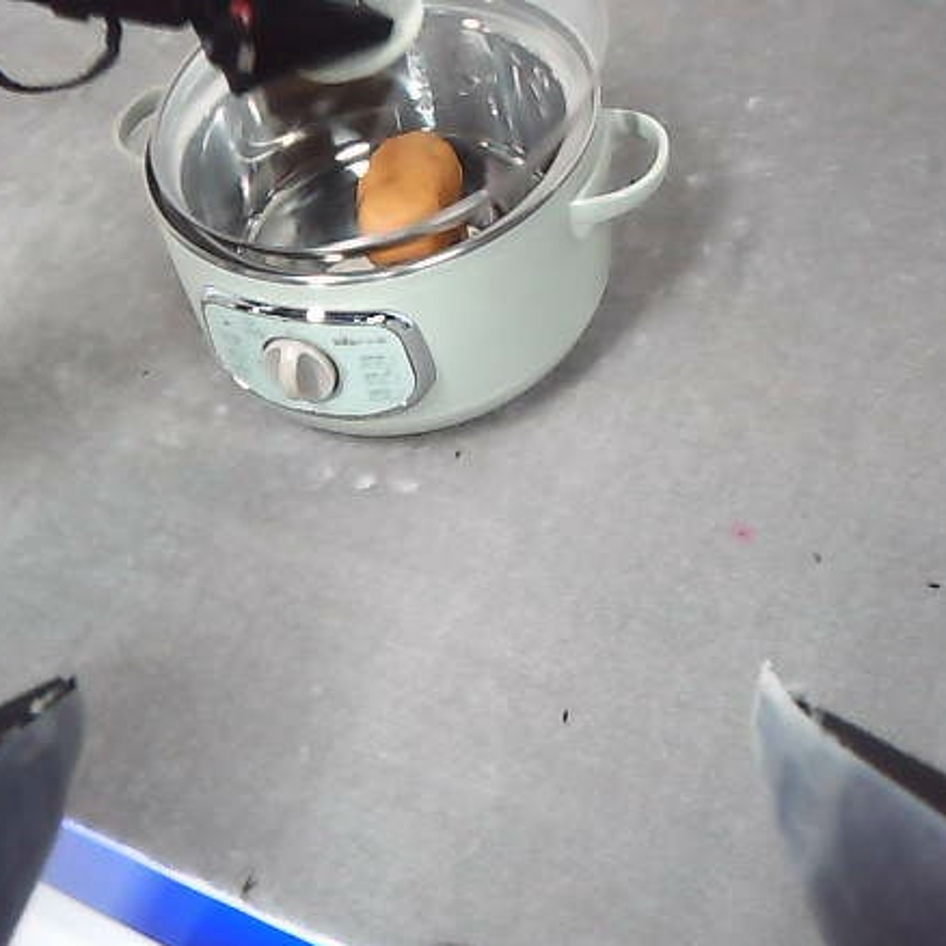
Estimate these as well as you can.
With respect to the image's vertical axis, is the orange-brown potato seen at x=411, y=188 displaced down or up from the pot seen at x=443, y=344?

up

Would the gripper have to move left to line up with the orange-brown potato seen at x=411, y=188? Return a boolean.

true

